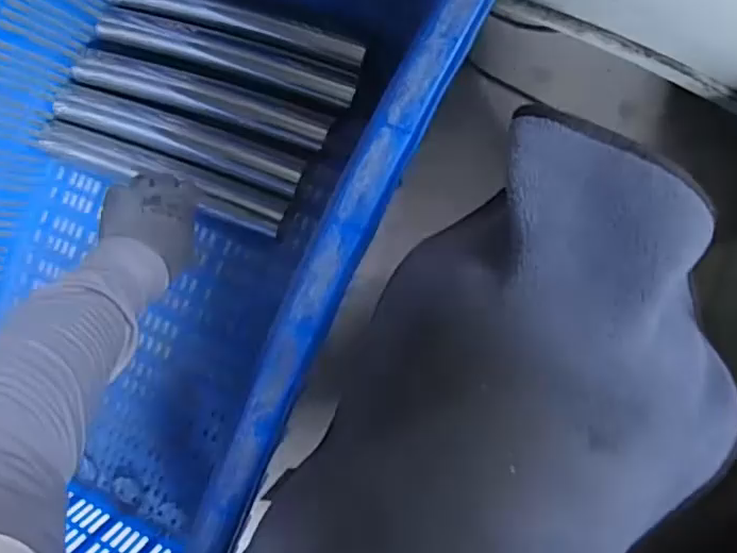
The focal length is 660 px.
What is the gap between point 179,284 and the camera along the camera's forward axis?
0.815m

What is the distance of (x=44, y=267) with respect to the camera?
2.827 ft

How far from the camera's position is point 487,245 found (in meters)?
0.269

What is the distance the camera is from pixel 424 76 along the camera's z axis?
0.373m

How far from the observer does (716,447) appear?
0.828 ft

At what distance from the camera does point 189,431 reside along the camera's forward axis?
783mm
